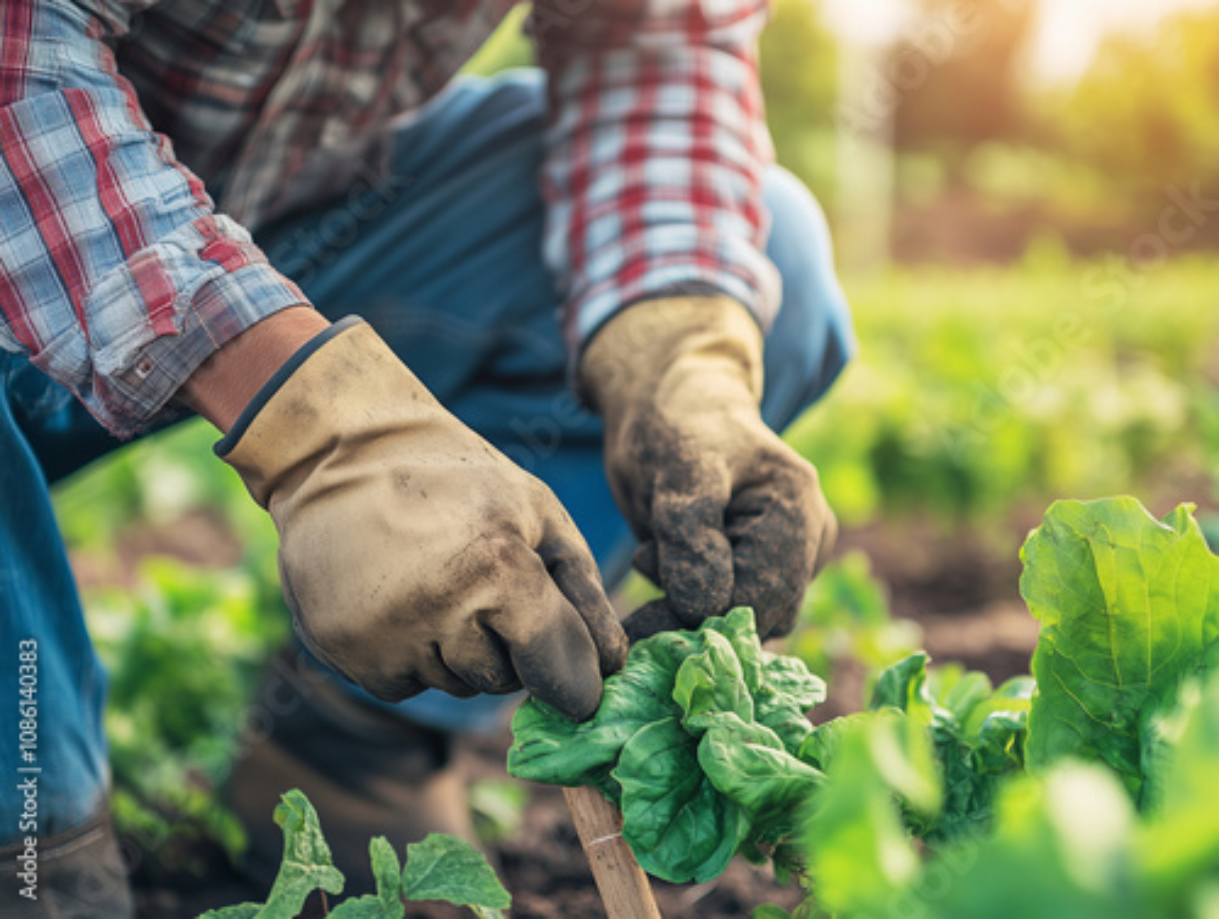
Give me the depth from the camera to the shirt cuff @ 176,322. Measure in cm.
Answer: 78 centimeters
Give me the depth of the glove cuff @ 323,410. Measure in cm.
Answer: 78 centimeters
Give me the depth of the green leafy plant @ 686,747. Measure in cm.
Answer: 78 centimeters
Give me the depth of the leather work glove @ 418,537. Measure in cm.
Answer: 76 centimeters
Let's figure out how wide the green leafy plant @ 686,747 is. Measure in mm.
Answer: 124 millimeters
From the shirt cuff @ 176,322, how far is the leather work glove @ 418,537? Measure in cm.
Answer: 14 centimeters
